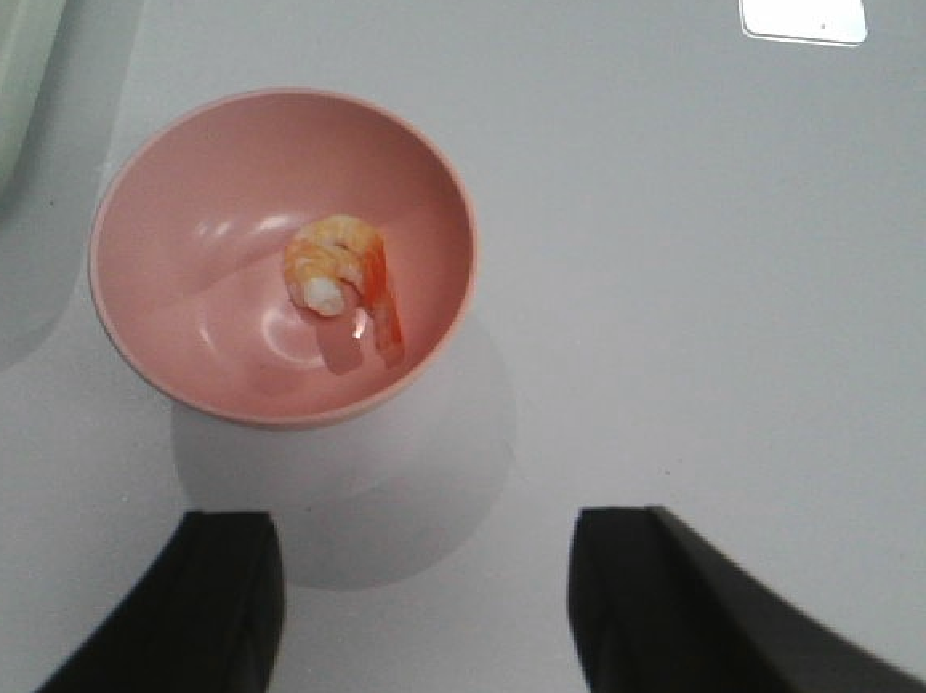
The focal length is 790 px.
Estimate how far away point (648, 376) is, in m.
0.33
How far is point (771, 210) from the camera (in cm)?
36.3
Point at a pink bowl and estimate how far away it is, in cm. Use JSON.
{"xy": [201, 213], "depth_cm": 31.2}
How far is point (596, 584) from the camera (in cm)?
9.6
